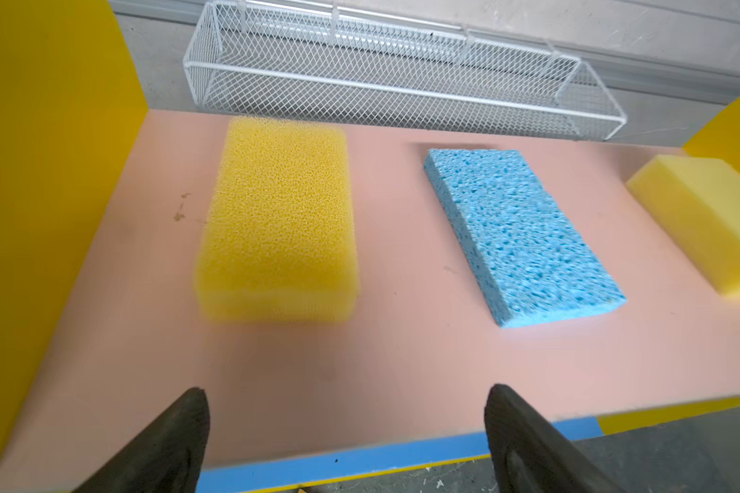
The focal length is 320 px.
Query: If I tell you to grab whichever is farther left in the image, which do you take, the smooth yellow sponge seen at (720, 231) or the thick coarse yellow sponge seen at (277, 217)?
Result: the thick coarse yellow sponge
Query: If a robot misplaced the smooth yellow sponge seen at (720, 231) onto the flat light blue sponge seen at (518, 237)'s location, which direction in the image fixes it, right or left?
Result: right
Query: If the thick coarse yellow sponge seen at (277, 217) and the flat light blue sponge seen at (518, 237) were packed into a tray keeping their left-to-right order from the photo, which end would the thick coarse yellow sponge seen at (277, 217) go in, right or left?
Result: left
